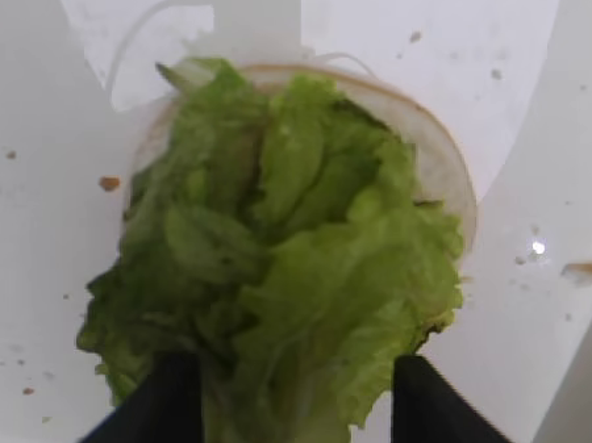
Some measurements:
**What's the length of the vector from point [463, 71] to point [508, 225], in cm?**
Point [508, 225] lies at a distance from point [463, 71] of about 4.5 cm.

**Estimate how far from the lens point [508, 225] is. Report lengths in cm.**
Relative to the camera, point [508, 225] sits at a depth of 17.6 cm.

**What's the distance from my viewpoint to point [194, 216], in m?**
The distance from the camera to point [194, 216] is 0.121 m.

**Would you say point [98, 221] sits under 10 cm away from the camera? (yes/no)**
no

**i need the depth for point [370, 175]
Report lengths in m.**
The range from the camera to point [370, 175] is 0.130 m.

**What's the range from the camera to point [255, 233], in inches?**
Point [255, 233] sits 4.8 in from the camera.

